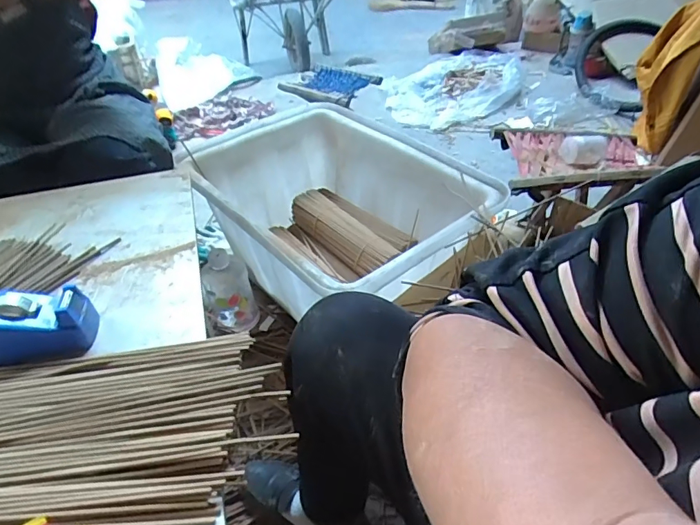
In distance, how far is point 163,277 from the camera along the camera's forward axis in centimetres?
54.8

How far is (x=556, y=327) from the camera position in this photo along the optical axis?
19.9cm

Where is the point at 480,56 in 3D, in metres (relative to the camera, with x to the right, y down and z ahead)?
(0.580, -0.915, 2.096)

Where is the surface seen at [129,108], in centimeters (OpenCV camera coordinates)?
(-43.6, -30.5, 93.5)

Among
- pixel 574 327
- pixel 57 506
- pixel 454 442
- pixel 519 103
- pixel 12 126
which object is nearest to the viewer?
pixel 454 442

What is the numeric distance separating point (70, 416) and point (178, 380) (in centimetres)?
9.0

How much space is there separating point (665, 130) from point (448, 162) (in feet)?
2.516

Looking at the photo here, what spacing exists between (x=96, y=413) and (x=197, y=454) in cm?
10.3

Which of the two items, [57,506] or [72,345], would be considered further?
[72,345]

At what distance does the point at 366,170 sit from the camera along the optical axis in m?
1.134

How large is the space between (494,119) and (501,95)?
0.130 meters

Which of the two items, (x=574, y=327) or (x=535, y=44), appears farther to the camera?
(x=535, y=44)

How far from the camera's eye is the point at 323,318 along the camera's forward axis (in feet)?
1.550

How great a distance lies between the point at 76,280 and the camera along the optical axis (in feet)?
1.785

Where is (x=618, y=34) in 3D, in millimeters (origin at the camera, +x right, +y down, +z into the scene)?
(1100, -931, 1932)

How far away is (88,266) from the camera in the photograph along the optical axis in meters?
0.563

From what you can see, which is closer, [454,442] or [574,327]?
[454,442]

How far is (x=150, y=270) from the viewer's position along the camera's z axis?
55.7 centimetres

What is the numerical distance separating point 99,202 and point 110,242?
0.106 meters

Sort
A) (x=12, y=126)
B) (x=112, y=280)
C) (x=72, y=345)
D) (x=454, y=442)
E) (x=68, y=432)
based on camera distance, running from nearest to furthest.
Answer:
(x=454, y=442)
(x=68, y=432)
(x=72, y=345)
(x=112, y=280)
(x=12, y=126)

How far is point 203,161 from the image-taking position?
3.344 feet

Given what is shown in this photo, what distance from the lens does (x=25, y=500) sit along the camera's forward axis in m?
0.354

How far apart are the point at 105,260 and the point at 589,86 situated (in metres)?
1.842
